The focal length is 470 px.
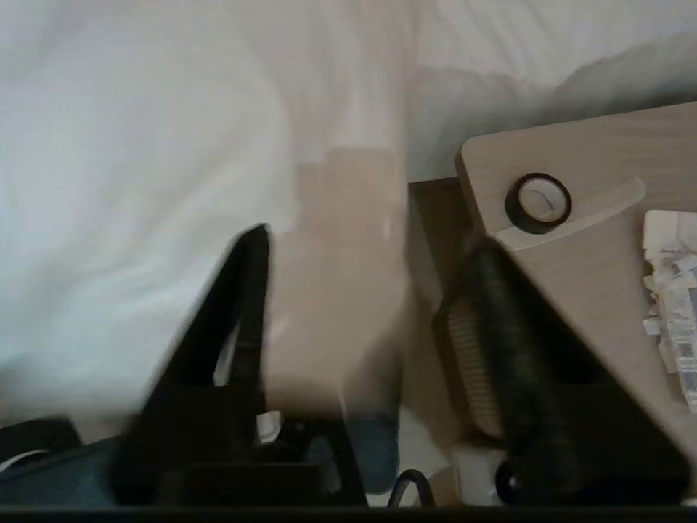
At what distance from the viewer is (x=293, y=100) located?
1.119 ft

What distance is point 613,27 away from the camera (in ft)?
1.45

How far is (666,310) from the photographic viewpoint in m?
0.43

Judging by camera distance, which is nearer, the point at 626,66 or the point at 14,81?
the point at 14,81

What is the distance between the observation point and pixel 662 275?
0.43 metres

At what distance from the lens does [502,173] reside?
451mm

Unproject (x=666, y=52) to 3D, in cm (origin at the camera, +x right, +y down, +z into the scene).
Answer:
(31.6, -20.8, 47.1)

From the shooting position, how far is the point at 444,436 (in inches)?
34.21

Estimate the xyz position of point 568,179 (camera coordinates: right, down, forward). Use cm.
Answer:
(21.4, -7.9, 46.1)

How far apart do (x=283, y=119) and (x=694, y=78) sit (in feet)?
1.55

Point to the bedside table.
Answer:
(598, 152)

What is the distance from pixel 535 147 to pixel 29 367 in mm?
628

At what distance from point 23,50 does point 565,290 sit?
1.522ft

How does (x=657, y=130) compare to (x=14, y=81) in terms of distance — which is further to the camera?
(x=657, y=130)

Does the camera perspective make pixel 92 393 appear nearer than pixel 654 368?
No

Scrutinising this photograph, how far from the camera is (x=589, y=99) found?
495 mm

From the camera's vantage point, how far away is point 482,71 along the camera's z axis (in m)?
0.43

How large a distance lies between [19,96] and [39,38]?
4.1 cm
